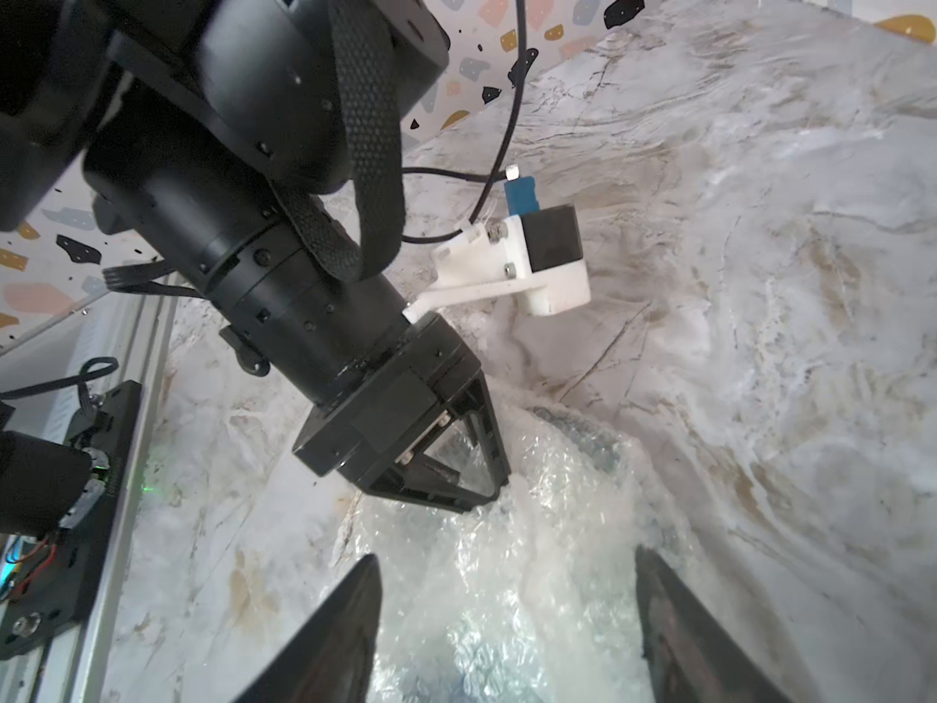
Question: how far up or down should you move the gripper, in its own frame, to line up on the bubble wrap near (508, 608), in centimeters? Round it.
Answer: down: 8

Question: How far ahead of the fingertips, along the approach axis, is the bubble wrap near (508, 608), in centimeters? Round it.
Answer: 4

